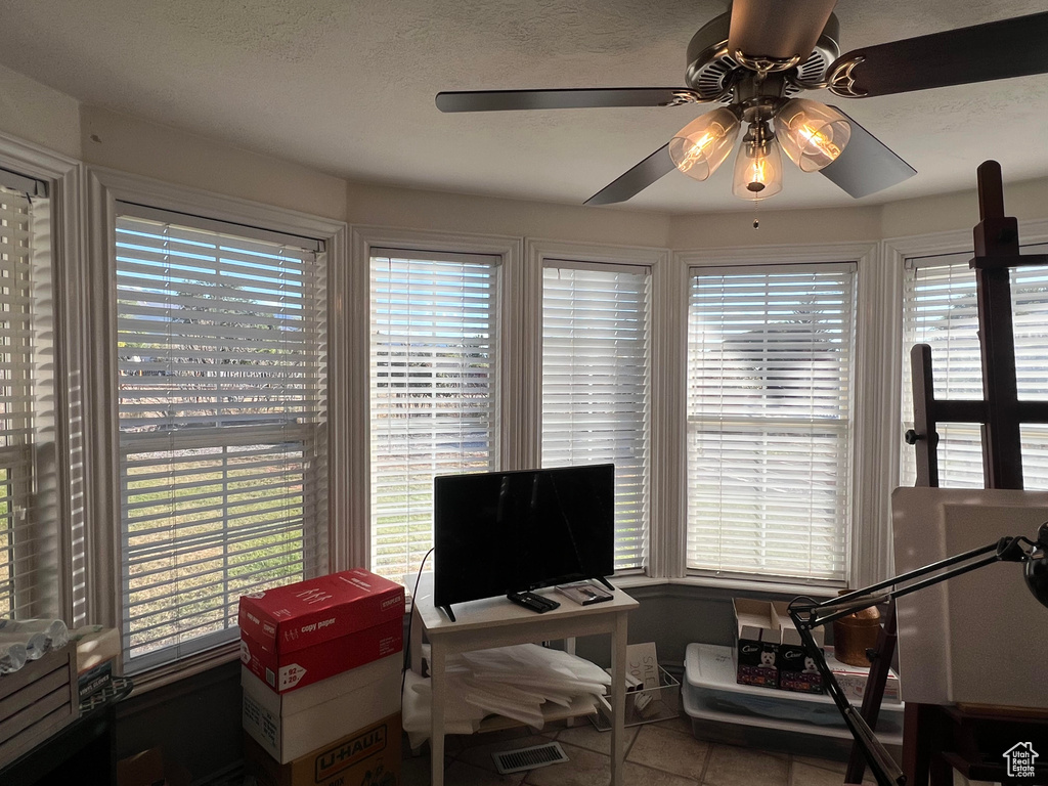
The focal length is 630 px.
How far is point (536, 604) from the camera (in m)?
2.395
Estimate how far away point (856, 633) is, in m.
2.842
